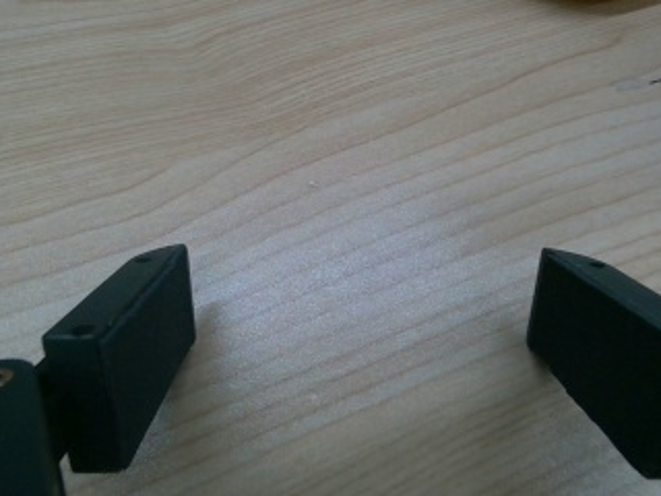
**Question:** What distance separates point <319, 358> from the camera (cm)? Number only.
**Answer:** 10.4

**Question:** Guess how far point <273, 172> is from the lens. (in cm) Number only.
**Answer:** 12.7

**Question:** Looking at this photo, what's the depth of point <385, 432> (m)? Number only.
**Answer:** 0.098

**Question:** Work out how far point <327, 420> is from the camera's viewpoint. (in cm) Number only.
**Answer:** 9.8

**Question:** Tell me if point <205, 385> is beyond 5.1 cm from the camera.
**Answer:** Yep

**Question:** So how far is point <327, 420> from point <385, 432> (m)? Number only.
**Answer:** 0.013

